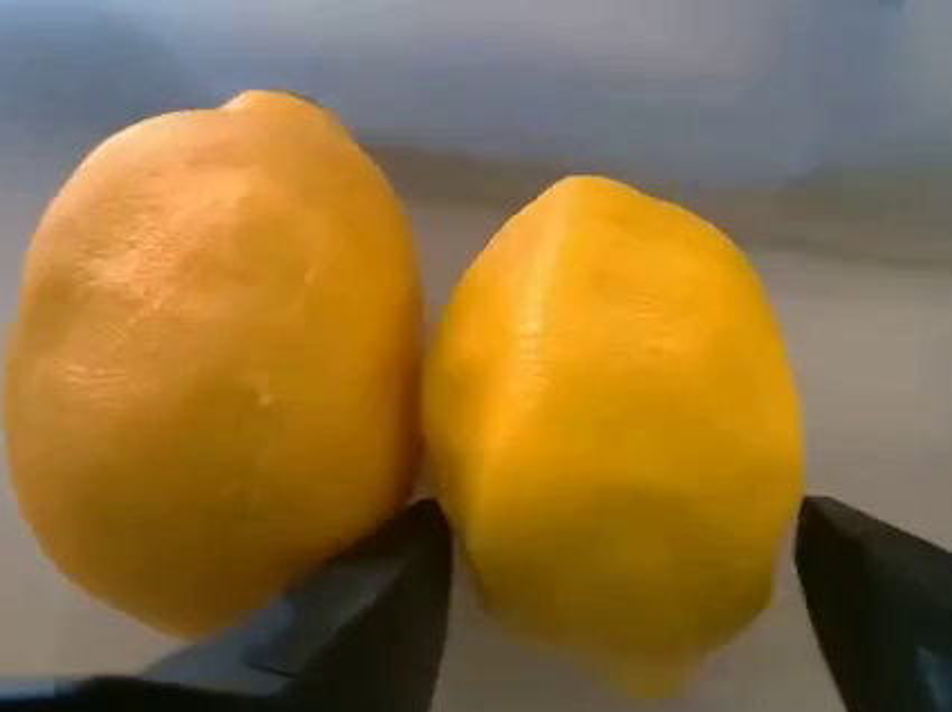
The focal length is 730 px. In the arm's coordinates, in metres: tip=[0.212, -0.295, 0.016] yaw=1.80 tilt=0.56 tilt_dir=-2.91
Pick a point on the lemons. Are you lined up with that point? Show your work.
Lemons: at (612, 426)
Spot straight below the gripper: (638, 528)
Offset right in the image ≈ -0.005 m
Offset up in the image ≈ 0.010 m
Image right, in the arm's axes = (cos(yaw), sin(yaw)) = (cos(1.80), sin(1.80)) = (-0.227, 0.974)
Image up, in the arm's axes = (-sin(yaw), cos(yaw)) = (-0.974, -0.227)
Move = offset right * image right + offset up * image up = -0.005 * (-0.227, 0.974) + 0.010 * (-0.974, -0.227) = (-0.009, -0.007) m
New position = tip + move = (0.212, -0.295) + (-0.009, -0.007) = (0.203, -0.302) m
Distance to move = sqrt((-0.009)^2 + (-0.007)^2) = 0.011 m
Lined up (within 0.02 m)? 0.011 < 0.02, so yes
